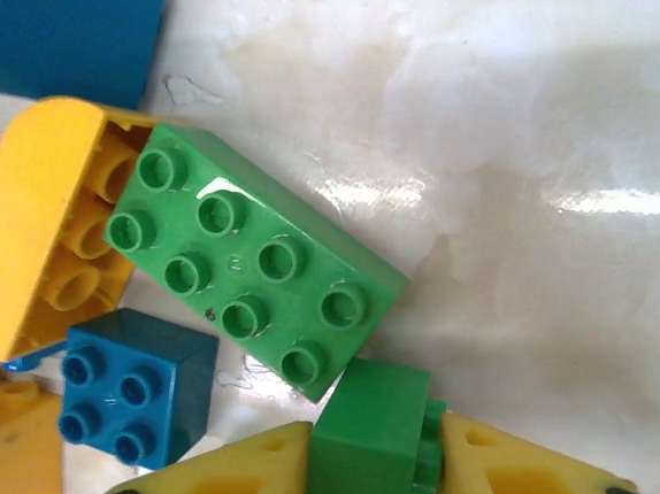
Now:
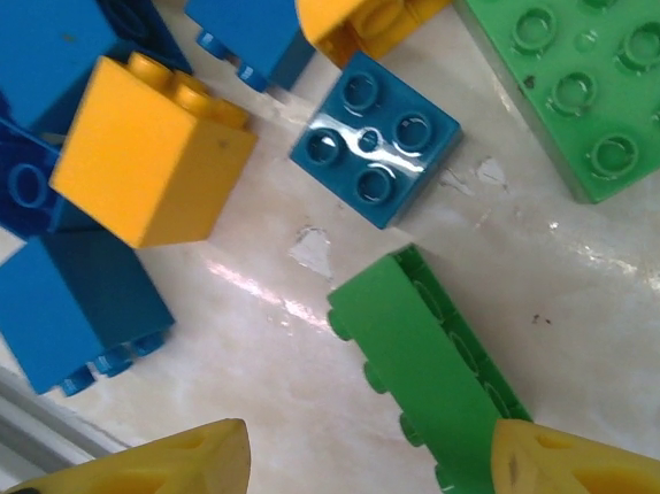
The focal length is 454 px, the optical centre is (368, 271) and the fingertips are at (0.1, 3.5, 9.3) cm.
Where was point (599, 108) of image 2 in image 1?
[275, 319]
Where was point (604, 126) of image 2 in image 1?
[286, 335]
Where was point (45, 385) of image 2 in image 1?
out of view
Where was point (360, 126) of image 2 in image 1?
[98, 397]
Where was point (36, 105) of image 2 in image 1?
out of view
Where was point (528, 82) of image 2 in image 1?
[209, 314]
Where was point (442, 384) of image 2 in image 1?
out of view
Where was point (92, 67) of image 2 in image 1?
out of view
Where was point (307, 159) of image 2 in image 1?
[71, 440]
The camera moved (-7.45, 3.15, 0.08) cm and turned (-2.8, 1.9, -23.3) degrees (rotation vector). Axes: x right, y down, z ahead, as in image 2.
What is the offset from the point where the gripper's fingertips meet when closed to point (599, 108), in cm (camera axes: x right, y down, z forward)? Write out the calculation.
Same point in image 1: (275, 319)
Lens distortion: small
With the camera's turn undone = (275, 319) rotated by (2.8, -1.9, 23.3) degrees = (253, 254)
Parallax in x = 253 - 599 = -346 px
Pixels from centre = 253 - 368 = -115 px
Depth = (focal length · move right - pixels from centre · move ahead) / parallax = (454 · (-7.45) - (-115) · 0.08) / (-346) = (-3382.3 - (-9.2)) / (-346) = -3373.1 / (-346) = 9.7 cm
Right of the camera = (x - centre x) · depth / focal length = (599 - 368) · 9.7 / 454 = 4.9 cm
Down from the camera = (y - centre y) · depth / focal length = (108 - 271) · 9.7 / 454 = -3.5 cm
From the fingertips = (right, down, depth) - fingertips = (4.9, -3.5, 9.7) - (0.1, 3.5, 9.3) = (4.8, -7.0, 0.4) cm
Would the fingertips close on that exact spot? no
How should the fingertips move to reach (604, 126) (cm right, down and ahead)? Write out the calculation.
Same point in image 1: (286, 335)
Lens distortion: small
With the camera's turn undone = (286, 335) rotated by (2.8, -1.9, 23.3) degrees = (257, 273)
Parallax in x = 257 - 604 = -347 px
Pixels from centre = 257 - 368 = -111 px
Depth = (focal length · move right - pixels from centre · move ahead) / parallax = (454 · (-7.45) - (-111) · 0.08) / (-347) = (-3382.3 - (-8.88)) / (-347) = -3373.42 / (-347) = 9.7 cm
Right of the camera = (x - centre x) · depth / focal length = (604 - 368) · 9.7 / 454 = 5.0 cm
Down from the camera = (y - centre y) · depth / focal length = (126 - 271) · 9.7 / 454 = -3.1 cm
From the fingertips = (right, down, depth) - fingertips = (5.0, -3.1, 9.7) - (0.1, 3.5, 9.3) = (4.9, -6.6, 0.4) cm
Would the fingertips close on that exact spot? no
